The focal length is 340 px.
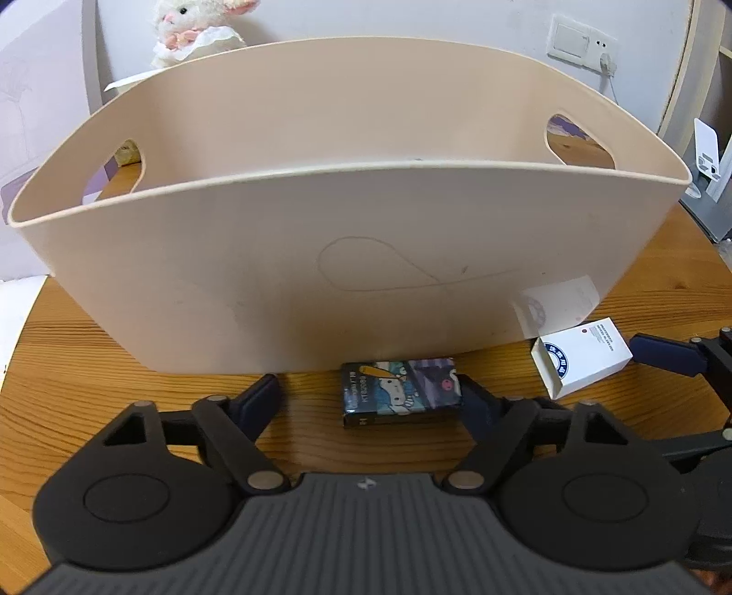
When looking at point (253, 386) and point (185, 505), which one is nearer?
point (185, 505)

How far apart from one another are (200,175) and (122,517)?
26.9cm

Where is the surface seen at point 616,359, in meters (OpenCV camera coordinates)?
(0.139, 0.034, 0.151)

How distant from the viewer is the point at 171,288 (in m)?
0.091

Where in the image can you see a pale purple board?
(41,115)

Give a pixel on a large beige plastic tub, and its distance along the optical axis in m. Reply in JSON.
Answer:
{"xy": [348, 256], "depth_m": 0.088}

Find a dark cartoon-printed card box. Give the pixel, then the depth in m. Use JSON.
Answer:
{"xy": [400, 392], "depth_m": 0.134}

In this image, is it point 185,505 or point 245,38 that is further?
point 245,38

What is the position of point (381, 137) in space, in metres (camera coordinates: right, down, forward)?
(0.012, -0.132, 0.259)

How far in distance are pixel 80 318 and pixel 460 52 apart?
34.7 centimetres

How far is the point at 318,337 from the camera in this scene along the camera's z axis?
124 millimetres

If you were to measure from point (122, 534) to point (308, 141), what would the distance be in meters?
0.274

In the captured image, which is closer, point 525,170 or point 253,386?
point 525,170

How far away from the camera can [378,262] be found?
91 mm

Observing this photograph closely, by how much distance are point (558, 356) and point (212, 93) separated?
0.285 m

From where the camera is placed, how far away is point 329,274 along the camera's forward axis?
0.305 ft

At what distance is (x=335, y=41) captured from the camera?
0.635ft

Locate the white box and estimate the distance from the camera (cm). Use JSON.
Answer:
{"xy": [581, 357], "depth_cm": 15.3}

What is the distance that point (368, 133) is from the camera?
0.256 metres

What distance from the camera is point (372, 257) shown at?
89mm

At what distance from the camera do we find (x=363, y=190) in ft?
0.228

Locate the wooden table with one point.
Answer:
(136, 393)
